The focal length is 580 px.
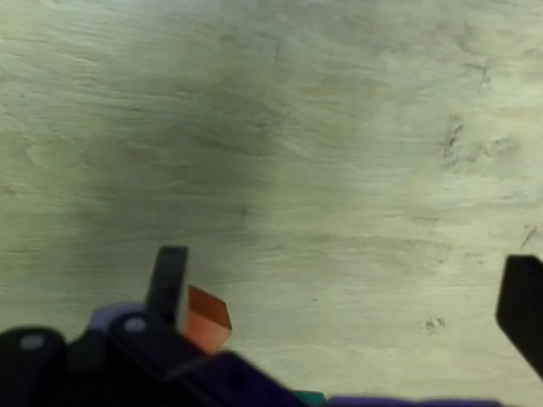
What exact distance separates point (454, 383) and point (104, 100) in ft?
1.30

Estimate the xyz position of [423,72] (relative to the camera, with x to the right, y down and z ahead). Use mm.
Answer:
(108, -93, 430)

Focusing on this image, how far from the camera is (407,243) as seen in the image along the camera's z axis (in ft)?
1.58

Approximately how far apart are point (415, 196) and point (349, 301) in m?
0.10

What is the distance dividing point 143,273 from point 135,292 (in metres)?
0.02

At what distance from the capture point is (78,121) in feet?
1.26

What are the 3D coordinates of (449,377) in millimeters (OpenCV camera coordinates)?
(159, 157, 539)

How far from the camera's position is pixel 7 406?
8.7cm

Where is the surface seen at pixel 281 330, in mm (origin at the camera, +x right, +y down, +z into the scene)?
(7, 105, 482)

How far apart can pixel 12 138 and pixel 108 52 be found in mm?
86

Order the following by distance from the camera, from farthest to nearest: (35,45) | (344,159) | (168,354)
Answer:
(344,159) > (35,45) > (168,354)

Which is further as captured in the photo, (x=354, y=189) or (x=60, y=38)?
(x=354, y=189)

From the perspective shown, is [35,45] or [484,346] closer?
[35,45]

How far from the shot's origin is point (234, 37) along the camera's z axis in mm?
388

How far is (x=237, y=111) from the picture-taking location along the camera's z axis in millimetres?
408

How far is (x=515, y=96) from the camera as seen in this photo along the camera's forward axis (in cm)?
45.5

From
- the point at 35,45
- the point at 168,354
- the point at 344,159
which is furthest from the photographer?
the point at 344,159

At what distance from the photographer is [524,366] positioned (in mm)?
562

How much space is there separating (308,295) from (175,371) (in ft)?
1.28

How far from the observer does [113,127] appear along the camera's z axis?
391 millimetres

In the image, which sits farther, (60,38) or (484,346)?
(484,346)

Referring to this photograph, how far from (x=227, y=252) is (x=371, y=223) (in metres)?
0.12

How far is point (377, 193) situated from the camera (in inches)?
18.07
